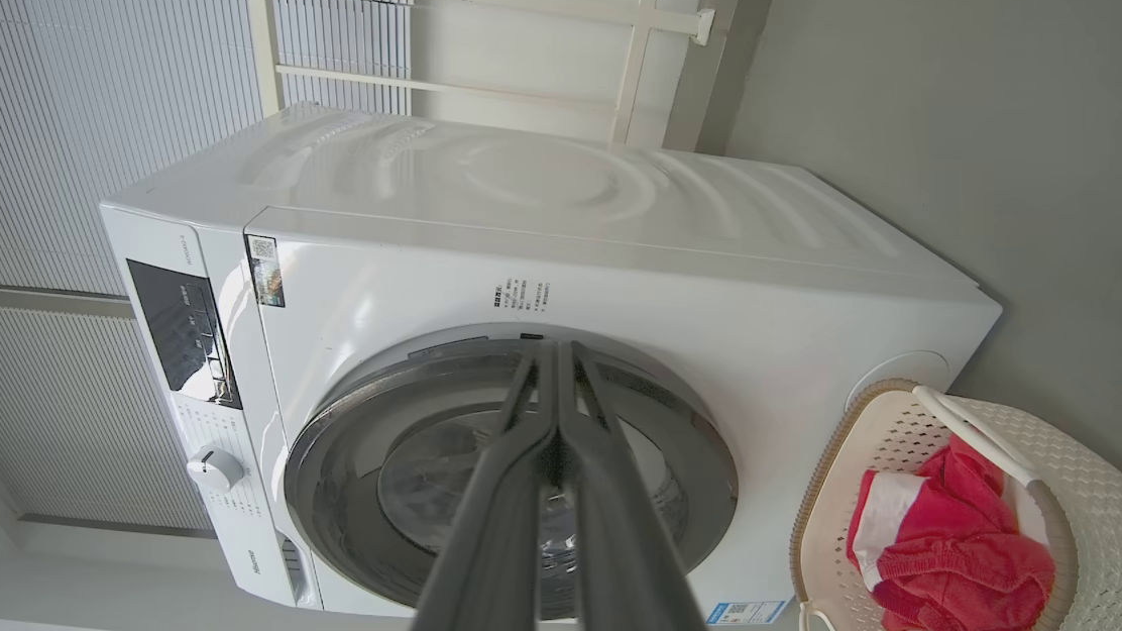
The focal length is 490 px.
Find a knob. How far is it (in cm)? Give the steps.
Location: (216, 470)
Edges: (197, 452), (232, 487)
Span in the image = √((232 - 197)² + (487 - 452)²) = 49 px
Real span ≈ 6.0 cm
Distance from the camera = focal length · real span / span in the image = 490 · 6.0 / 49 = 60.0 cm
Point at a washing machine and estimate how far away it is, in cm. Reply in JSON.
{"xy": [360, 251], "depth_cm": 44.0}
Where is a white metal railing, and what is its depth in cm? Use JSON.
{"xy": [643, 16], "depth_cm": 122.9}
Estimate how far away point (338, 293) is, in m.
0.460
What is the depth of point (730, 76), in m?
1.158
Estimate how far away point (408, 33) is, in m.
1.308
